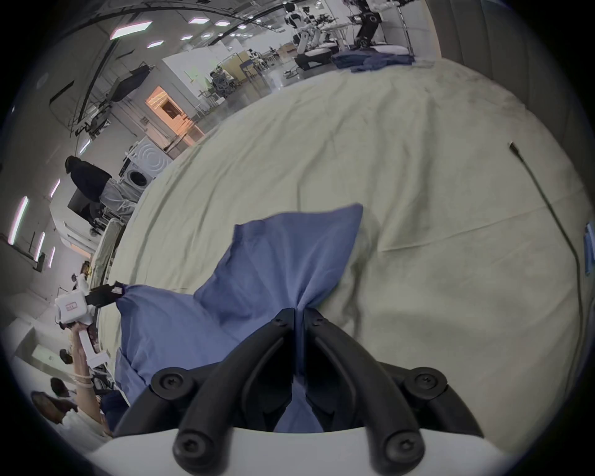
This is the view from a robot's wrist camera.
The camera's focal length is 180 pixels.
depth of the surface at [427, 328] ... 11 centimeters
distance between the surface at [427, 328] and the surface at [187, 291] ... 31 centimeters
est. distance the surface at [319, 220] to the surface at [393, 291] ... 10 centimeters
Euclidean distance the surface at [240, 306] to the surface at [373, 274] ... 14 centimeters
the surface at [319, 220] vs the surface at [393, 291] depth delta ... 5 centimeters
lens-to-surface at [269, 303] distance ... 16 centimeters
